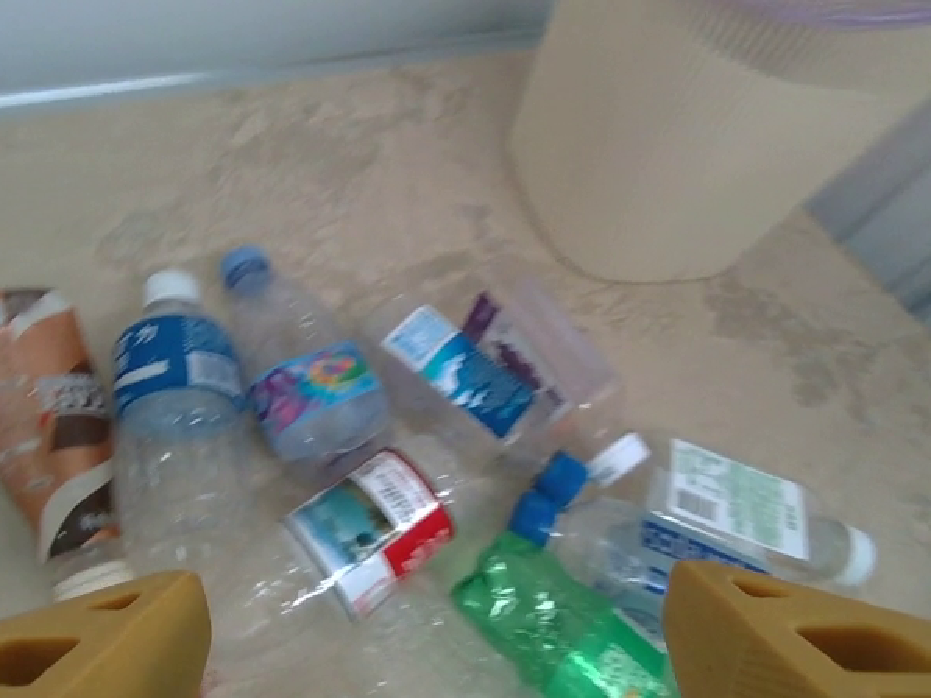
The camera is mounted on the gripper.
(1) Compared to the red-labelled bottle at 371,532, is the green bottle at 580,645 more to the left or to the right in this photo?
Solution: right
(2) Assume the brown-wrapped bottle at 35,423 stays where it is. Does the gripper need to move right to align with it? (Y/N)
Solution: N
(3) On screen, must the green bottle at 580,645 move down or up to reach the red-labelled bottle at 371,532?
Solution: up
